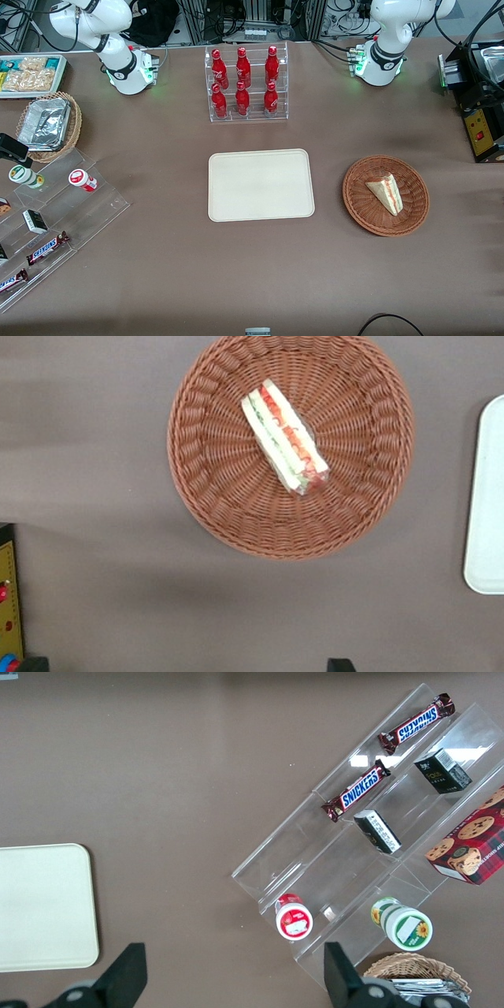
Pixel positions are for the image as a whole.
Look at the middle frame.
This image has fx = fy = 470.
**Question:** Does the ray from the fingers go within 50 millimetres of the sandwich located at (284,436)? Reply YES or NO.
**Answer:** NO

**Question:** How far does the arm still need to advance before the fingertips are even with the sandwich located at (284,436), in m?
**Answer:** That'd be 0.375 metres.

